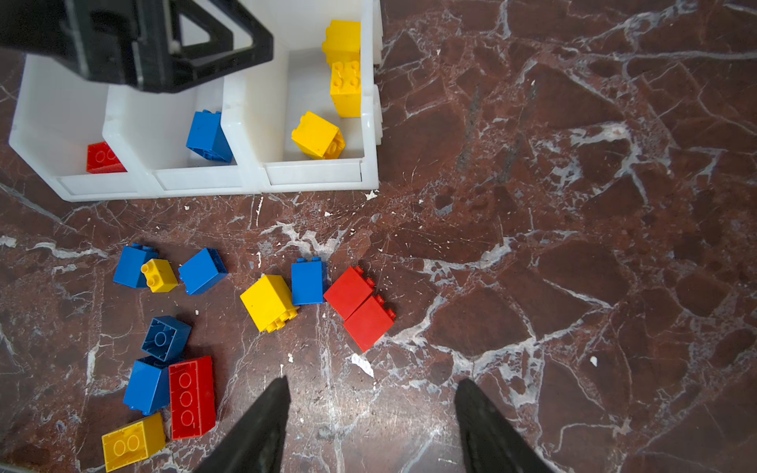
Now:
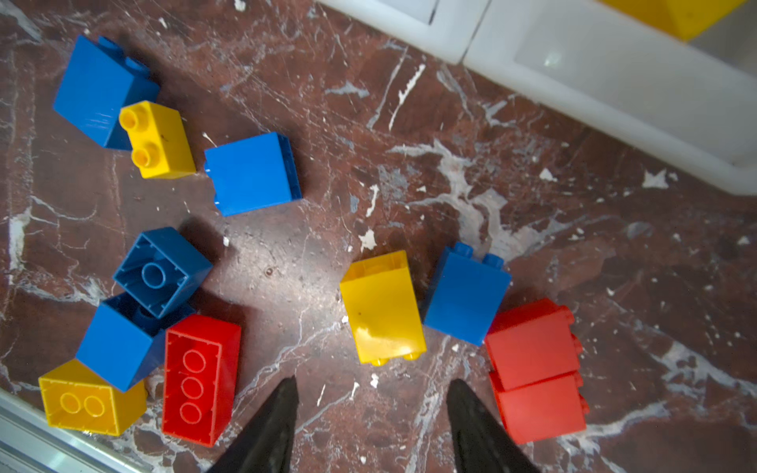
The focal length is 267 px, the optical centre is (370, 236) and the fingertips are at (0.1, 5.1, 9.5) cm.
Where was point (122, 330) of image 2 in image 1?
[146, 371]
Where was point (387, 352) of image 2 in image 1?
[270, 319]
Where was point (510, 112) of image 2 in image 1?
[301, 198]
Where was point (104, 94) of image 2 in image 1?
[134, 264]
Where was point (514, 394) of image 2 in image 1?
[349, 321]
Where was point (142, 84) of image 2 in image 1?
[150, 254]
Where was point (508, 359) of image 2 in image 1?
[338, 303]
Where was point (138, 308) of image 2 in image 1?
[155, 360]
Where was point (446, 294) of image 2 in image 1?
[297, 283]
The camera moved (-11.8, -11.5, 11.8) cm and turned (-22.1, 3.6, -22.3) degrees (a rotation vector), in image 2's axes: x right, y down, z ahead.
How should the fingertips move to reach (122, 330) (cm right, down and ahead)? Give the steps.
Same point in image 1: (146, 371)
Lens distortion: small
Without the rotation = (146, 371) rotated by (22.1, -3.6, 22.3) degrees = (113, 170)
Shift in y = 170 - 330 = -160 px
Pixels from centre = 170 - 236 = -66 px
Depth = (focal length * move down - pixels from centre * move ahead) / shift = (267 * (-11.5) - (-66) * 11.8) / (-160) = (-3070.5 - (-778.8)) / (-160) = -2291.7 / (-160) = 14.3 cm
Right of the camera ~ -13.4 cm
Down from the camera ~ 4.7 cm
Offset = (right, down, depth) - fingertips = (-13.4, 4.7, 14.3) - (0.1, 5.1, 9.5) = (-13.5, -0.4, 4.8) cm
Is that point where the fingertips would close? no
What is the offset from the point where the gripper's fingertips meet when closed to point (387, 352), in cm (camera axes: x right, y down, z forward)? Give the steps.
Same point in image 1: (270, 319)
Lens distortion: small
Without the rotation = (270, 319) rotated by (22.1, -3.6, 22.3) degrees = (248, 169)
Shift in y = 169 - 352 = -183 px
Pixels from centre = 169 - 236 = -67 px
Depth = (focal length * move down - pixels from centre * move ahead) / shift = (267 * (-11.5) - (-67) * 11.8) / (-183) = (-3070.5 - (-790.6)) / (-183) = -2279.9 / (-183) = 12.5 cm
Right of the camera ~ 0.8 cm
Down from the camera ~ 5.1 cm
Offset = (right, down, depth) - fingertips = (0.8, 5.1, 12.5) - (0.1, 5.1, 9.5) = (0.7, 0.0, 3.0) cm
Is that point where the fingertips would close? no
